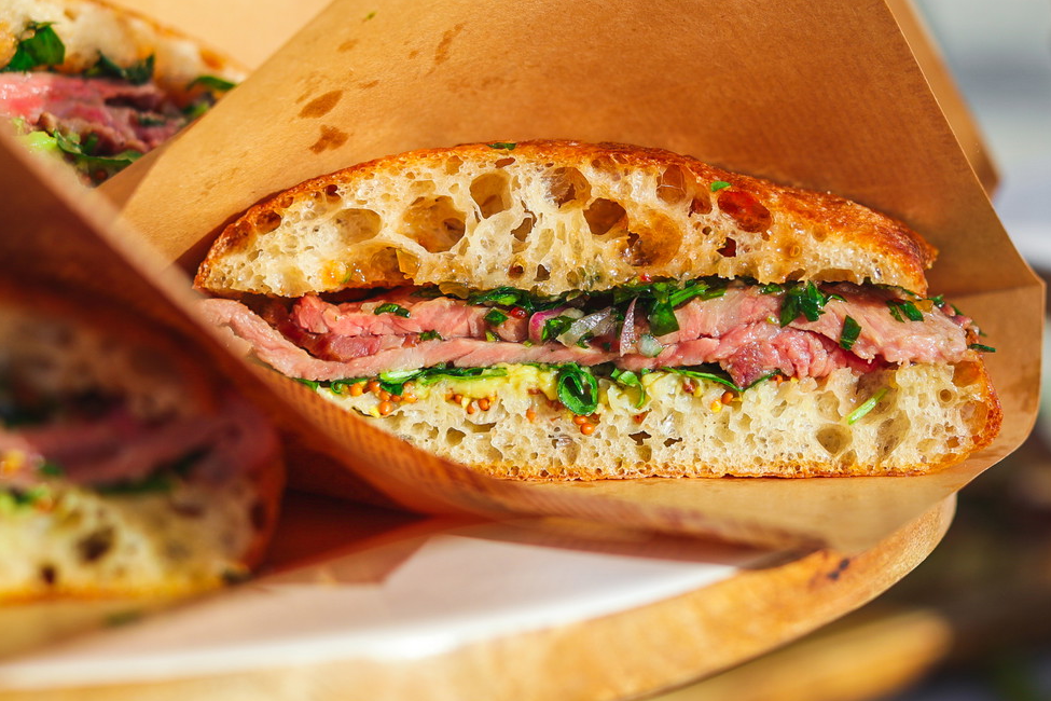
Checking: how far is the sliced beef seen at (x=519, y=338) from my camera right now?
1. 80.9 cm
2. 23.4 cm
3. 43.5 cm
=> 2.
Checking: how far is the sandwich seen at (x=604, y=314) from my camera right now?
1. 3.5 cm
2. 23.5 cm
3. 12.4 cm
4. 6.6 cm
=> 2.
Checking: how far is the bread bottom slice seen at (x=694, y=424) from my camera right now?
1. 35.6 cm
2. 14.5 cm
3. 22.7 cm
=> 3.
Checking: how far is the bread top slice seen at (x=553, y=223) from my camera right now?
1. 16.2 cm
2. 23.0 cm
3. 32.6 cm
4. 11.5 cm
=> 2.
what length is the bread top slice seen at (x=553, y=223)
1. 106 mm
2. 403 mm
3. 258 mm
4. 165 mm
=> 1.
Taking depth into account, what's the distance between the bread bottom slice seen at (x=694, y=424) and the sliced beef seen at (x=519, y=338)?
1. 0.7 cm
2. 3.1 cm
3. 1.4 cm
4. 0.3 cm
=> 2.
